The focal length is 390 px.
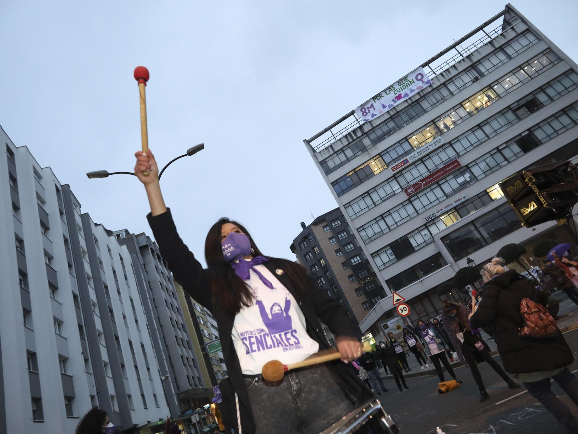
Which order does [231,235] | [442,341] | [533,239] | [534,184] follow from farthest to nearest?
[533,239], [442,341], [534,184], [231,235]

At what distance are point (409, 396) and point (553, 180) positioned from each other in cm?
675

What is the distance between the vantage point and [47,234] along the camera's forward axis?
1004 inches

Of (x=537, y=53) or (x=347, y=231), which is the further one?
(x=347, y=231)

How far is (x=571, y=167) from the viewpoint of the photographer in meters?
8.56

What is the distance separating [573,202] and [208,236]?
869cm

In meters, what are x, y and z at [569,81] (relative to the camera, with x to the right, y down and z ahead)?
(27.49, -13.23, 38.76)

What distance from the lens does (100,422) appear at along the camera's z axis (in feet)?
17.0

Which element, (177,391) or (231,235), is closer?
(231,235)

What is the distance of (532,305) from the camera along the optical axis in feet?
12.9

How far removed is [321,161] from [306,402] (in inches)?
1831

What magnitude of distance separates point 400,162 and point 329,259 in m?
38.5

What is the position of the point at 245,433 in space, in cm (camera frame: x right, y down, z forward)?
(-22, 109, 197)

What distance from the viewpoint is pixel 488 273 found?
4.77 metres

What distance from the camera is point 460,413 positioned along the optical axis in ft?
20.8

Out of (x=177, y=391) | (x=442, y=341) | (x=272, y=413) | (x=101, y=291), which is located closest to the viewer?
(x=272, y=413)

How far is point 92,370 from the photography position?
80.2ft

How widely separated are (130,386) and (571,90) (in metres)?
47.1

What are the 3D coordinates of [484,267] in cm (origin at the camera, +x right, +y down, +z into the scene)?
(241, 62, 484)

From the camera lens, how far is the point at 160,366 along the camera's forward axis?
40.7 metres

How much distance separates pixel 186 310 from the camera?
62.6 metres

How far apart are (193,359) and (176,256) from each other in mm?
58747

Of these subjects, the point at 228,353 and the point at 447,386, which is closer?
the point at 228,353
